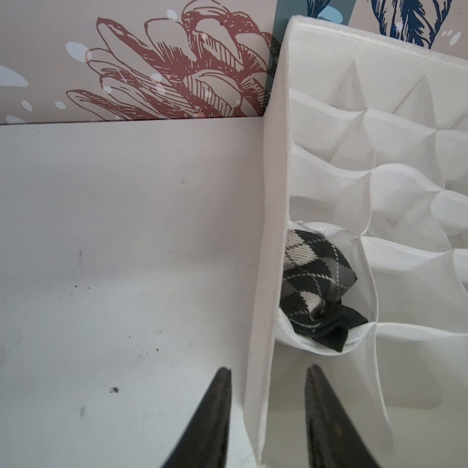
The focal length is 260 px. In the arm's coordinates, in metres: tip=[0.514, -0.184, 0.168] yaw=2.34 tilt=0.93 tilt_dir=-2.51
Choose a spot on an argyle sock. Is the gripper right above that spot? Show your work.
Argyle sock: at (316, 288)
Spot straight below the gripper: (234, 371)
Gap right in the image ≈ 0.049 m
Gap up in the image ≈ 0.051 m
Image right, in the arm's axes = (cos(yaw), sin(yaw)) = (cos(2.34), sin(2.34)) = (-0.696, 0.718)
Image up, in the arm's axes = (-sin(yaw), cos(yaw)) = (-0.718, -0.696)
Move = gap right × image right + gap up × image up = 0.049 × (-0.696, 0.718) + 0.051 × (-0.718, -0.696) = (-0.071, 0.000) m
Goal = tip + move = (0.514, -0.184) + (-0.071, 0.000) = (0.443, -0.184) m
Distance to move = √((-0.071)² + 0.000²) = 0.071 m
Lined up (within 0.02 m)? 0.071 ≥ 0.02, so no
